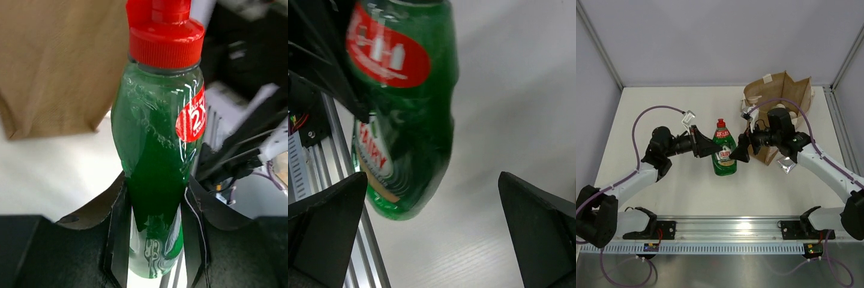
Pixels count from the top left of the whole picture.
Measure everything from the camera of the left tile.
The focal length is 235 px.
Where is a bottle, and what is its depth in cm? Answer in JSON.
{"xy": [155, 150], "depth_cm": 10.0}
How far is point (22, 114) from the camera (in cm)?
29.1
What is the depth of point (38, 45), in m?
0.236
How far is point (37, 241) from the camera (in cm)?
3.2
